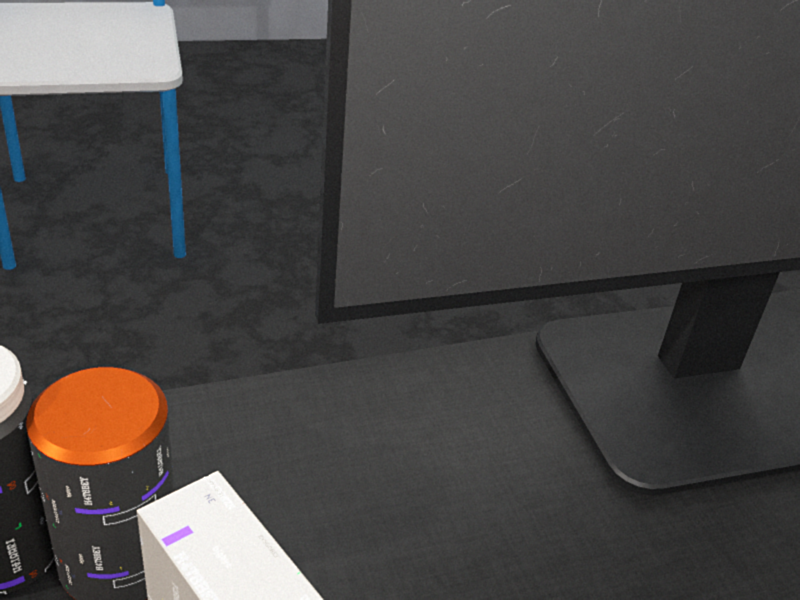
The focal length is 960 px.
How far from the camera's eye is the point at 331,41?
0.449 m

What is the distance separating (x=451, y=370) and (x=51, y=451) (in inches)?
12.50

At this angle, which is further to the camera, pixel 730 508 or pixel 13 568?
pixel 730 508

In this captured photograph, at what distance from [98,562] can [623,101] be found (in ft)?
1.193

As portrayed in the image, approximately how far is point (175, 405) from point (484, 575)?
0.234 metres

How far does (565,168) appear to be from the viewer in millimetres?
533

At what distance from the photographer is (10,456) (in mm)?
464

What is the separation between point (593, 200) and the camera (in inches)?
21.76

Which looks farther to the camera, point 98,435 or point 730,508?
point 730,508

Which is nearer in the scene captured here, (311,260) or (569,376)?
(569,376)

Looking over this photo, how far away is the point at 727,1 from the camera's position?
494 millimetres

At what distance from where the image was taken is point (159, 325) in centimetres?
208.1

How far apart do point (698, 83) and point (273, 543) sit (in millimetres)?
337

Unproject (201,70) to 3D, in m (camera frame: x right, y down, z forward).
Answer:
(-0.631, -0.730, 3.062)

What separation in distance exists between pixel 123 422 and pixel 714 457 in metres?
0.383

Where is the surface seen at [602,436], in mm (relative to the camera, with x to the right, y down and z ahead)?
(134, 91, 640)

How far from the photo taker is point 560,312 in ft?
7.346

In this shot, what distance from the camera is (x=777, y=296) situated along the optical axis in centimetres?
80.0

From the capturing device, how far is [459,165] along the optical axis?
51.2 centimetres

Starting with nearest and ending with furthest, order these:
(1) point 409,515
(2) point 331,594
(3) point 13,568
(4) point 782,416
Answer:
(3) point 13,568 < (2) point 331,594 < (1) point 409,515 < (4) point 782,416

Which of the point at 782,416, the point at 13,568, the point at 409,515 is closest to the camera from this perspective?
the point at 13,568

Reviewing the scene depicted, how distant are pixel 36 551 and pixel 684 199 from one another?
1.361ft

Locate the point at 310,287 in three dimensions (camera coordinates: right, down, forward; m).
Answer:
(-0.207, -0.029, 2.231)
